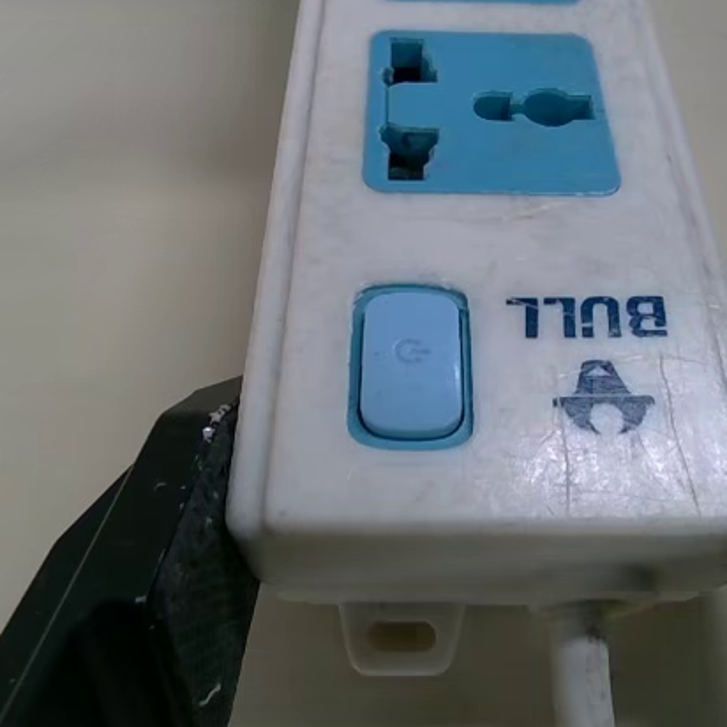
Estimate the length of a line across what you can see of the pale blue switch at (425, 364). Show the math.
True size ≈ 1.1 cm
Edges: (362, 364), (463, 364)
Apparent size = 463 - 362 = 101 px
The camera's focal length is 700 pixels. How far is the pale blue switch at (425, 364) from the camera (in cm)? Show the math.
Depth = focal length × true size / apparent size = 700 × 1.1 / 101 = 7.6 cm
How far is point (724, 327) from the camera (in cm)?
7.9
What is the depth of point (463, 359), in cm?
7.6
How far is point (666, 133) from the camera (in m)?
0.097
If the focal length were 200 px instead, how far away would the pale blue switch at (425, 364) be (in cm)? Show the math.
Depth = focal length × true size / apparent size = 200 × 1.1 / 101 = 2.2 cm
